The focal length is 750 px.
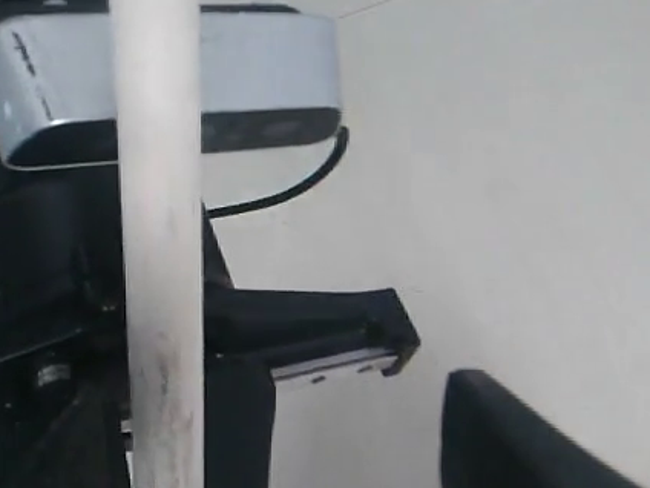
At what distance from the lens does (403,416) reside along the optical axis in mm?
442

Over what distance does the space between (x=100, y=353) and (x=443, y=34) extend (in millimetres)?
552

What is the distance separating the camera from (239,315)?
0.175m

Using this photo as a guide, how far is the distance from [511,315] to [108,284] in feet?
1.106

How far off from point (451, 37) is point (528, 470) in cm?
60.5

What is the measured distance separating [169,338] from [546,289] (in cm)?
38.7

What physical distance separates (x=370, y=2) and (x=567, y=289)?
0.367 m

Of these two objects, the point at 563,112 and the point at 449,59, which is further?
the point at 449,59

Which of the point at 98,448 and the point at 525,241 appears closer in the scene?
the point at 98,448

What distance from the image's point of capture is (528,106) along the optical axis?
0.574 metres

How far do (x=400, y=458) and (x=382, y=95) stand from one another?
0.317 metres

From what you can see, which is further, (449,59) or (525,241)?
(449,59)

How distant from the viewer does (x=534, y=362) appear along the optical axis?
0.443 metres

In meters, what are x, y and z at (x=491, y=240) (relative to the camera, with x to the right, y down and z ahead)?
(0.108, -0.003, 0.506)

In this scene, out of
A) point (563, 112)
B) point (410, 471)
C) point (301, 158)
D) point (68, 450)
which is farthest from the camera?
point (301, 158)

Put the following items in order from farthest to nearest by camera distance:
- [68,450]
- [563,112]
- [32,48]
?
[563,112], [32,48], [68,450]

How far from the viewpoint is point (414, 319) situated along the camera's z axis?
48.2cm

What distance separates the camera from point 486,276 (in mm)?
489

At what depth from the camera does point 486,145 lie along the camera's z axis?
56.1cm

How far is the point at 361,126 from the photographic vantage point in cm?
61.5

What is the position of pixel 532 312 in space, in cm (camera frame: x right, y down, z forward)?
(12.2, 4.0, 46.4)

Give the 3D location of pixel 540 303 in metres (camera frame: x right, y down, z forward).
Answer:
(0.128, 0.035, 0.467)

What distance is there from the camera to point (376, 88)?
641mm
